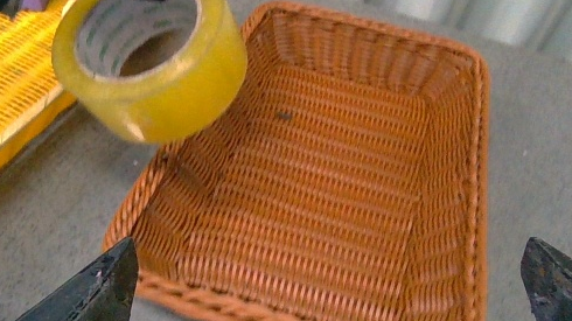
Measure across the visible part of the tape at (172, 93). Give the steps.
Actual size ~ 10.3 cm
Edges: (74, 96), (232, 15)
Size in the image = sqrt((232 - 74)**2 + (96 - 15)**2) = 178 px
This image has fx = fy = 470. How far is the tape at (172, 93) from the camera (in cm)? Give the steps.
Distance = focal length * actual size / size in the image = 470 * 10.3 / 178 = 27.2 cm
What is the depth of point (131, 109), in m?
0.260
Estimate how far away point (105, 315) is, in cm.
8.5
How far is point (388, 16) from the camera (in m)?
0.661
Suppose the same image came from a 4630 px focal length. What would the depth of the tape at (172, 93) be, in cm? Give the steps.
Distance = focal length * actual size / size in the image = 4630 * 10.3 / 178 = 267.9 cm
